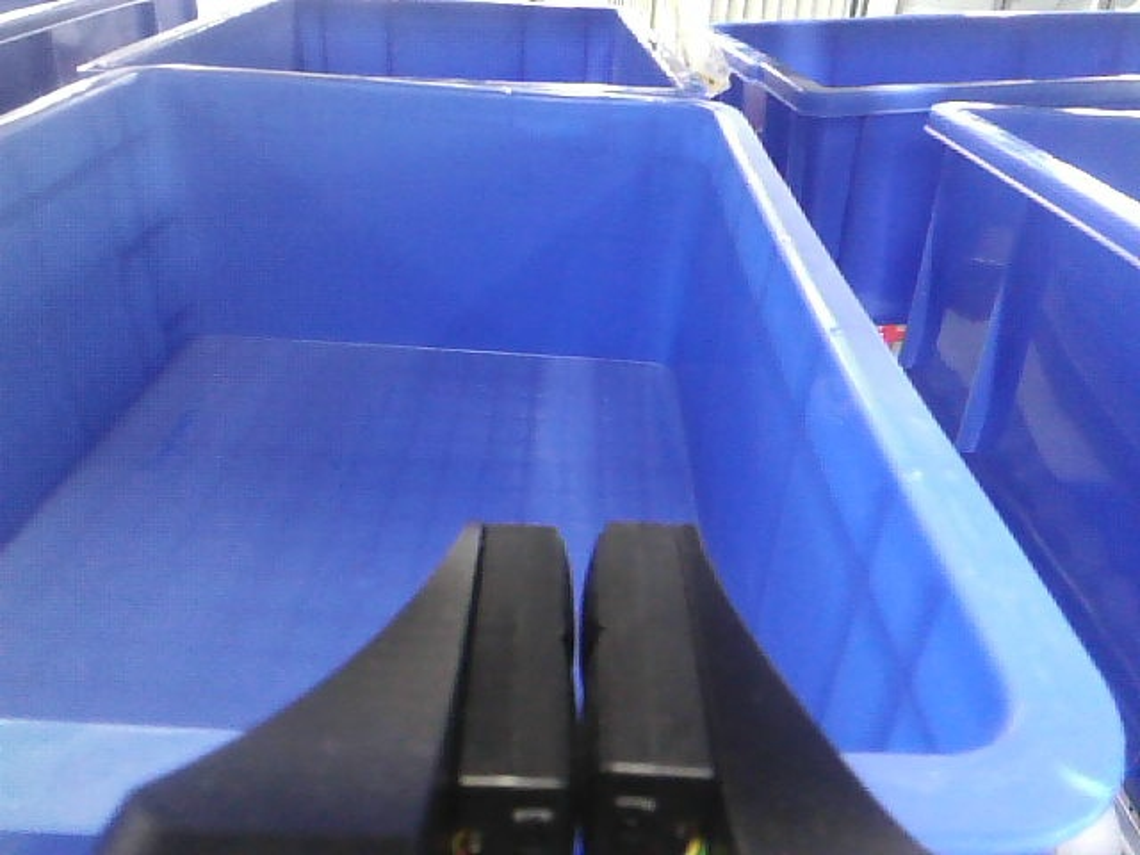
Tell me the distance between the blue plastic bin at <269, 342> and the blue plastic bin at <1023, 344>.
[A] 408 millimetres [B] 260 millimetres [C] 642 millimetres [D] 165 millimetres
[A] 408 millimetres
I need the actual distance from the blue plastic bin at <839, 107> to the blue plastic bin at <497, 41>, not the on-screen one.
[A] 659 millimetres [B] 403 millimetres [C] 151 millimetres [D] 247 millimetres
[B] 403 millimetres
